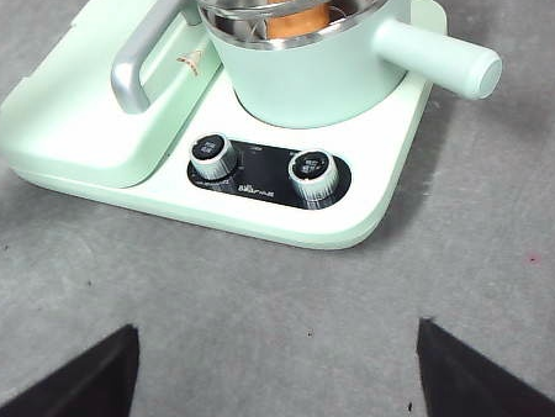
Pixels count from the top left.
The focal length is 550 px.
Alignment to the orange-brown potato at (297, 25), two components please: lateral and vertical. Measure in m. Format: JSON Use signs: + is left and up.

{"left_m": -0.015, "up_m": 0.051}

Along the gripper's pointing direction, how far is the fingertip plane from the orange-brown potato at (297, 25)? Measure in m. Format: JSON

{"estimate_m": 0.285}

